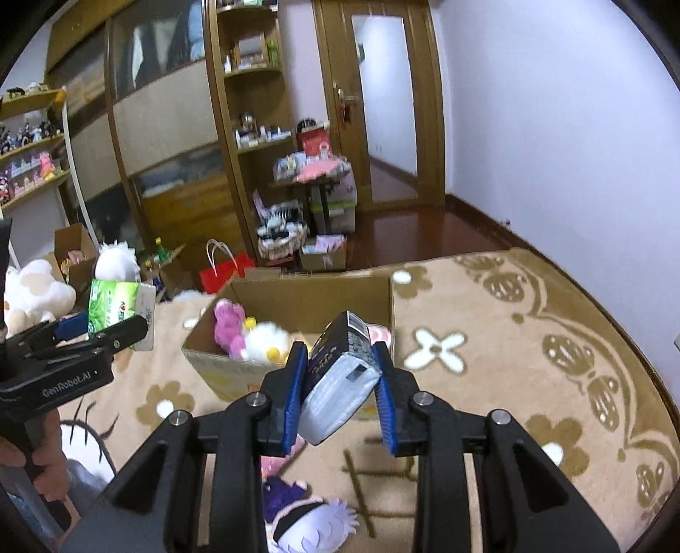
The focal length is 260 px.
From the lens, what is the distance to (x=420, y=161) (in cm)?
187.4

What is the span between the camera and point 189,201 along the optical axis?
1313mm

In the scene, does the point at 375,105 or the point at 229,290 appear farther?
the point at 375,105

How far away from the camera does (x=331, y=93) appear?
59.19 inches

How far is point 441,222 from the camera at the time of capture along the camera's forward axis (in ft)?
5.993

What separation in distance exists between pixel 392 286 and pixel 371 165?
72.99 inches

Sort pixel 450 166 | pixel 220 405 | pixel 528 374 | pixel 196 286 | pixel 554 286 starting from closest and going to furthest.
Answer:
pixel 528 374 < pixel 220 405 < pixel 554 286 < pixel 196 286 < pixel 450 166

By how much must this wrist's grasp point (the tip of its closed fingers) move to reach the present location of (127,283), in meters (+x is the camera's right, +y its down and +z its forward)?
(-0.165, -0.035, 0.025)

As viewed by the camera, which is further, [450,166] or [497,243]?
[450,166]

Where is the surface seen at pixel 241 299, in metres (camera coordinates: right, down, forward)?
(-0.153, 0.027, 0.390)

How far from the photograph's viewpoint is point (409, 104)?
1.631 metres

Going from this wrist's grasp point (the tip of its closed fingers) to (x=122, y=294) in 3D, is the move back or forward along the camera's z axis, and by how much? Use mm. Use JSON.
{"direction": "forward", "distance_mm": 22}

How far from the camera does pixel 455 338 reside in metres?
0.352

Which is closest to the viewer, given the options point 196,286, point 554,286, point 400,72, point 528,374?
point 528,374

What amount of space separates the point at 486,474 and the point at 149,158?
5.390 feet

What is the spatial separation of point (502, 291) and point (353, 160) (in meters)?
1.681

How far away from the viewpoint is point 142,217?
124.1cm

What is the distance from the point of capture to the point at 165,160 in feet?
3.537

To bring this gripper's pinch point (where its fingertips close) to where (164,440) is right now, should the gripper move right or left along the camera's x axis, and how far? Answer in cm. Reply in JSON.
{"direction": "left", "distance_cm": 4.9}

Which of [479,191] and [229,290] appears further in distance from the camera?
[479,191]

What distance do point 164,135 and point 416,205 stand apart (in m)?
1.925

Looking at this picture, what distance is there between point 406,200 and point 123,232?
2.218 m

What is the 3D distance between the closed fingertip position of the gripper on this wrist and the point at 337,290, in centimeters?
22.3

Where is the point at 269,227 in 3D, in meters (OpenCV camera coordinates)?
(-0.373, -0.292, 1.353)

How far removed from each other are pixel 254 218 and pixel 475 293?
125.0 cm

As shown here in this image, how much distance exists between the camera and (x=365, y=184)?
1.930 meters

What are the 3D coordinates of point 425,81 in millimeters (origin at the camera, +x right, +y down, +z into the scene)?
(659, -1538, 1501)
